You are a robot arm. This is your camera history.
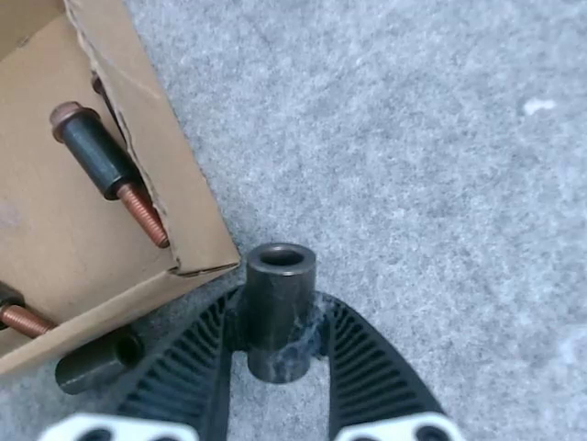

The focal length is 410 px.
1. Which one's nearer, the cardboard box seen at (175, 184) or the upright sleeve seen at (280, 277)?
the upright sleeve
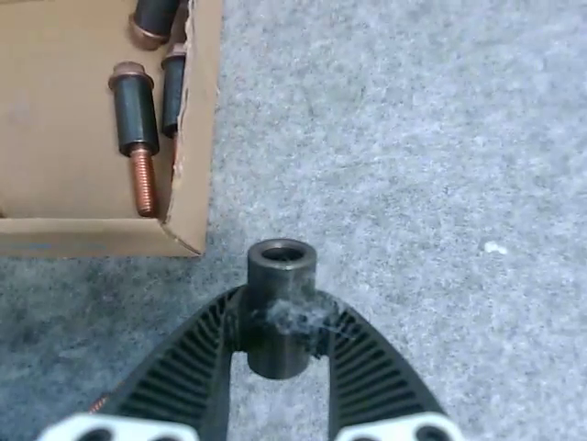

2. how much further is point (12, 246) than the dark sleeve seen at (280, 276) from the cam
roughly 6.6 cm
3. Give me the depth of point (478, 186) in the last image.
roughly 19.2 cm
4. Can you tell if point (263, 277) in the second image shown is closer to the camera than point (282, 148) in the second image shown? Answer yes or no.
yes
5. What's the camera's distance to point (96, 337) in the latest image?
roughly 18.5 cm
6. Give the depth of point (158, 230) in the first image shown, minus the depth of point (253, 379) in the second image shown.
-2.5 cm
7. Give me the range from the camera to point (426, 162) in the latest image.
roughly 19.7 cm
